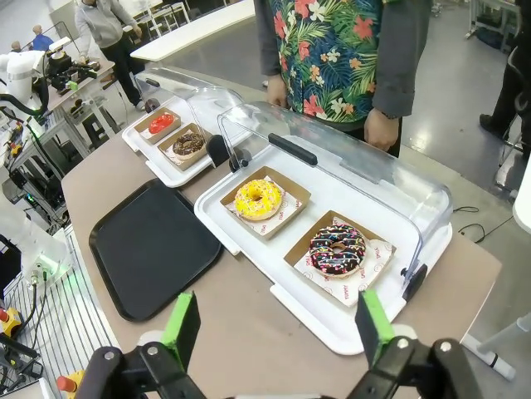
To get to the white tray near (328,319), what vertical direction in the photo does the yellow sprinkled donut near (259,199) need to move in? Down
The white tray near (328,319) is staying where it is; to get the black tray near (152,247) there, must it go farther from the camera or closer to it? Closer
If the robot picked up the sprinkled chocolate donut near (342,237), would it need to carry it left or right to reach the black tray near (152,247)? Left
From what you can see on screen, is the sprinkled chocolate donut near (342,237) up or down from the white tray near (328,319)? Up
